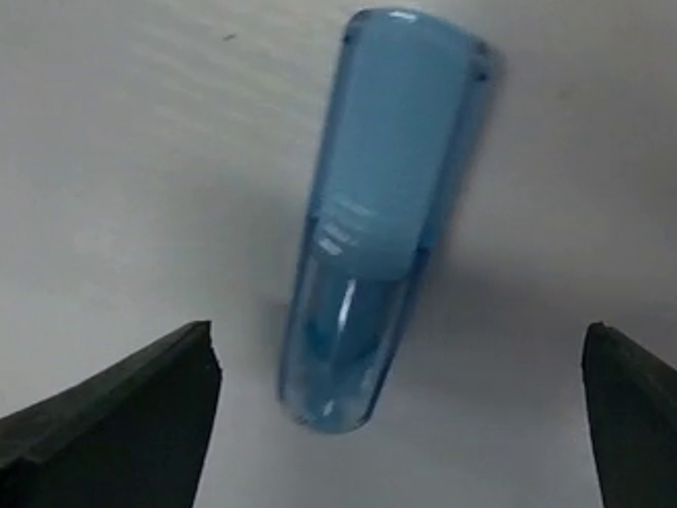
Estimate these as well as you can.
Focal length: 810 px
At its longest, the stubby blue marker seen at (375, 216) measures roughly 8.4 centimeters.
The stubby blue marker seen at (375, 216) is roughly 2.5 centimeters across.
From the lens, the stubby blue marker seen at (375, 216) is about 14.7 centimeters away.
